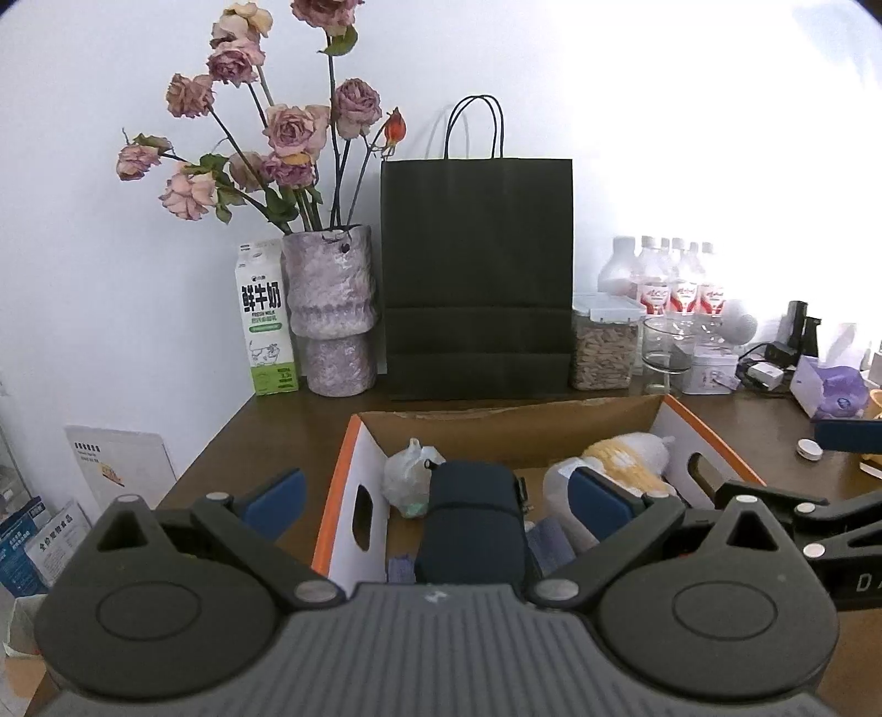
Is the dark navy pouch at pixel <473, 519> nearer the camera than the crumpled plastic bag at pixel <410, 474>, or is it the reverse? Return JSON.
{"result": "dark navy pouch"}
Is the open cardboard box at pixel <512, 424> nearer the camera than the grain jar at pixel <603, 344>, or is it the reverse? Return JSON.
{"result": "open cardboard box"}
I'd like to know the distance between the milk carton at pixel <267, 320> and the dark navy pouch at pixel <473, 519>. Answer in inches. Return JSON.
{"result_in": 18}
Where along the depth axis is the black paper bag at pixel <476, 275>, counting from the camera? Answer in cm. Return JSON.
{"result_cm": 52}
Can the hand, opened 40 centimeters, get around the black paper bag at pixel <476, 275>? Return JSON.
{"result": true}
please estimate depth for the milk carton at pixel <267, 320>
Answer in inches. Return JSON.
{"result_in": 22}
